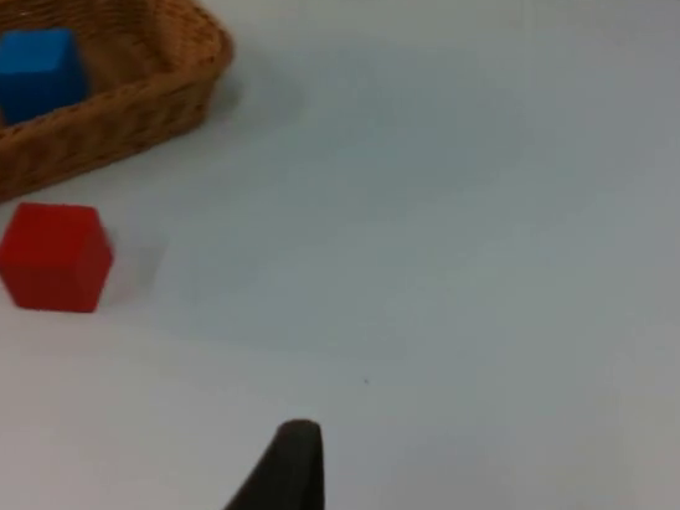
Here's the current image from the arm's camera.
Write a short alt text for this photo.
Two coloured cubes, one inside a woven basket and one beside it, on a pale surface.
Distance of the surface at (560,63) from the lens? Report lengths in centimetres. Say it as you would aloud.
sixty-five centimetres
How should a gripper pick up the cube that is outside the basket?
Close the jaws on two opposite sides of the cube and lift it straight up.
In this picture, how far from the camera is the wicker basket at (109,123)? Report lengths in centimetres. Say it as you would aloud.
fifty-three centimetres
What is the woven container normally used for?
It is normally used for holding or carrying small items.
